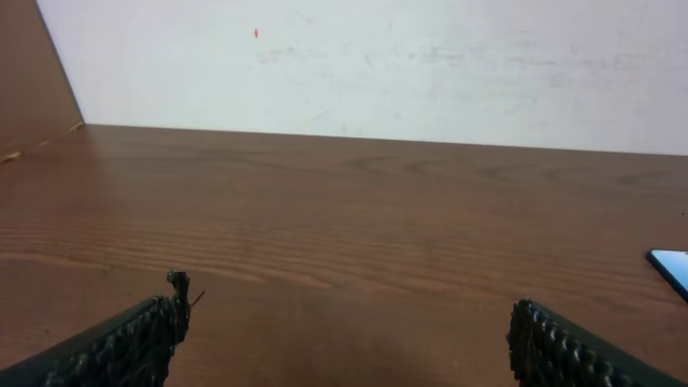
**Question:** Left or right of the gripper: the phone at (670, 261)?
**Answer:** Right.

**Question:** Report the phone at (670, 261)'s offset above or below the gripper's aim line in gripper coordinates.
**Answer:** 0.142 m down.

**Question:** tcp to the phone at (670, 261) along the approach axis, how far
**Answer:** 0.212 m.

